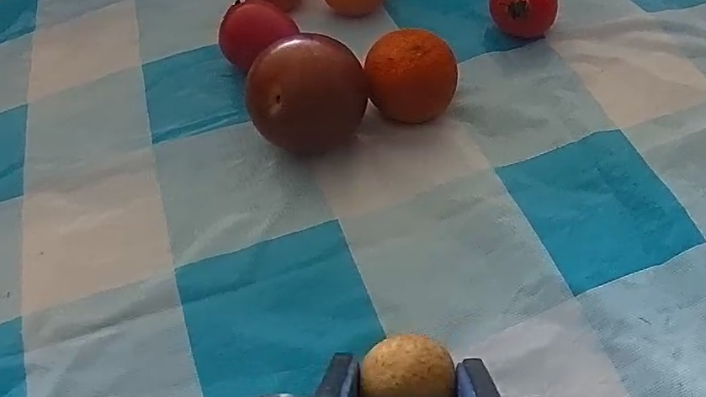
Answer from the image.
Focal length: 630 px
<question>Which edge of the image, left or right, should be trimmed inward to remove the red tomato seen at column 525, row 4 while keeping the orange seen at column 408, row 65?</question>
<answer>Right.</answer>
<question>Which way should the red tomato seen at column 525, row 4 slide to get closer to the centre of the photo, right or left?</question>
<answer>Left.</answer>
